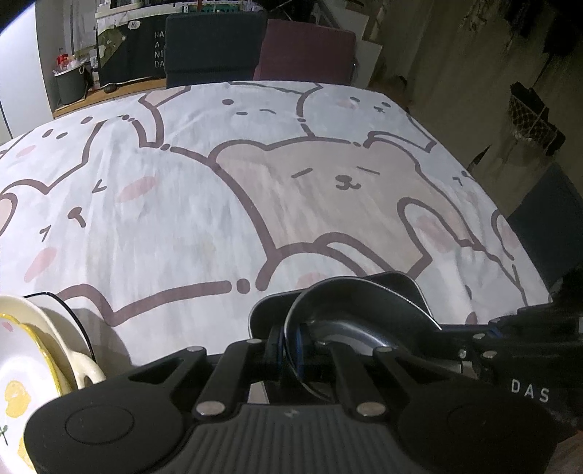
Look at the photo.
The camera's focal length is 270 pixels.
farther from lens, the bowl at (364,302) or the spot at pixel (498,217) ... the spot at pixel (498,217)
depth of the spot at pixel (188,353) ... 91 millimeters
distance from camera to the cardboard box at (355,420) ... no cardboard box in view
